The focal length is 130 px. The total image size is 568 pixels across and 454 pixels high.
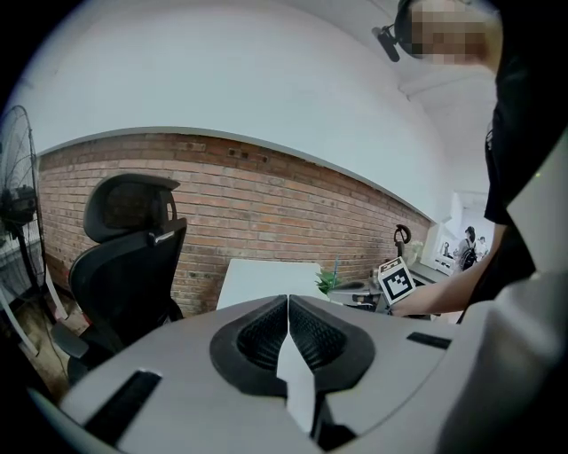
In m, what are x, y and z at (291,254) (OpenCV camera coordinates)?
(0.038, 0.194, 0.930)

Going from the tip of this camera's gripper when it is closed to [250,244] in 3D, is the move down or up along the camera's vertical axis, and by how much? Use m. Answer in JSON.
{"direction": "down", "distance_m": 0.052}

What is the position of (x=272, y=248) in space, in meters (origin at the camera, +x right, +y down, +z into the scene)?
(-0.088, 0.141, 0.875)

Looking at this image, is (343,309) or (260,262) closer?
(343,309)

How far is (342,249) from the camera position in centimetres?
108.1

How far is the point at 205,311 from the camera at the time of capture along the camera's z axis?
2.656 feet

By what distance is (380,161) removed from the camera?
885mm

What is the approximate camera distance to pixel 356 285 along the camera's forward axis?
309 millimetres

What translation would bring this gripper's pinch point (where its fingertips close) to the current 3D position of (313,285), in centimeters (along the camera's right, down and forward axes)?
(13.7, 25.6, 55.5)

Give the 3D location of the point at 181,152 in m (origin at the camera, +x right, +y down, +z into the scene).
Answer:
(-0.595, -0.431, 0.587)

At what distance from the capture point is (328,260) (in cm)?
105.5

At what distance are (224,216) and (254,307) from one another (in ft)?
2.454

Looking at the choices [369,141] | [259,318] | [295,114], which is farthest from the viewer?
[369,141]

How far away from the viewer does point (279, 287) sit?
23.86 inches

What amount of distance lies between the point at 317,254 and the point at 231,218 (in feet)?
2.199

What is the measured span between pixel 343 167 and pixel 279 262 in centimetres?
76.1

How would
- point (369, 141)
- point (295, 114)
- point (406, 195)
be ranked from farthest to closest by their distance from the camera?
point (406, 195) > point (369, 141) > point (295, 114)

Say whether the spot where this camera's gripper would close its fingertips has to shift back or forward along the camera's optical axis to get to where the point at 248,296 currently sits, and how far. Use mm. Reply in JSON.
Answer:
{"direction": "forward", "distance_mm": 392}

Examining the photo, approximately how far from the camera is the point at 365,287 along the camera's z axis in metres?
0.279

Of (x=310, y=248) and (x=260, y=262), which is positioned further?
(x=310, y=248)

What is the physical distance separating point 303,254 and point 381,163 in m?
0.965

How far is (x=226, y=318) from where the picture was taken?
0.066 metres

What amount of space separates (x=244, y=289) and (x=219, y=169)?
64.7 centimetres

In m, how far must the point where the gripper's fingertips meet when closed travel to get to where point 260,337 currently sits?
0.051

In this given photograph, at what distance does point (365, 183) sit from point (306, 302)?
3.796ft

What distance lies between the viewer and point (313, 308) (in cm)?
8.4

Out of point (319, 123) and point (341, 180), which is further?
point (341, 180)
